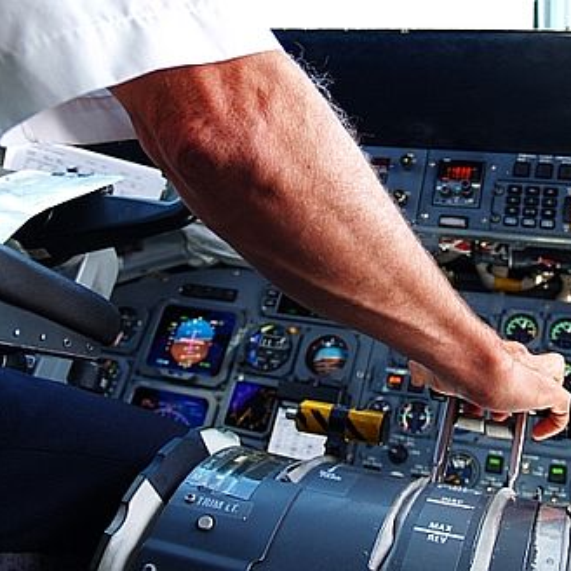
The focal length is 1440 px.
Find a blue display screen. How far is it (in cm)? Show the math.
Pixel: (192, 340)
Edges: (148, 352), (234, 328)
Size in the image = √((234 - 148)² + (352 - 328)²) = 89 px
True size ≈ 14.0 cm
Distance = focal length · true size / size in the image = 1440 · 14.0 / 89 = 226.5 cm
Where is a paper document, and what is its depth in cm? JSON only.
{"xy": [14, 199], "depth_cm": 134.8}
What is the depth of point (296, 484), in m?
1.17
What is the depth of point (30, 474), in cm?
116.5
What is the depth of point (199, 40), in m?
0.88
